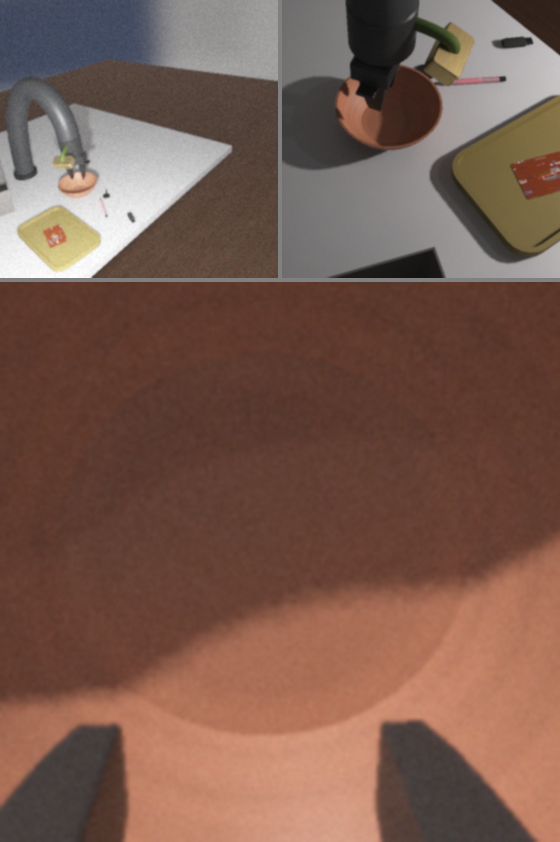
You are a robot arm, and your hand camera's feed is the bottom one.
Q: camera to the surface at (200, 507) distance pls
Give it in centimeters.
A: About 15.4 centimeters.
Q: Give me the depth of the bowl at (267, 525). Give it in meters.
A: About 0.156 meters.
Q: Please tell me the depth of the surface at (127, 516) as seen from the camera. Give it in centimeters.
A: About 15.5 centimeters.
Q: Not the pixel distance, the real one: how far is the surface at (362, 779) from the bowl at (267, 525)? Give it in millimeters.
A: About 53 millimeters.
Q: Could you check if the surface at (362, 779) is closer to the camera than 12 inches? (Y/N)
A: Y.
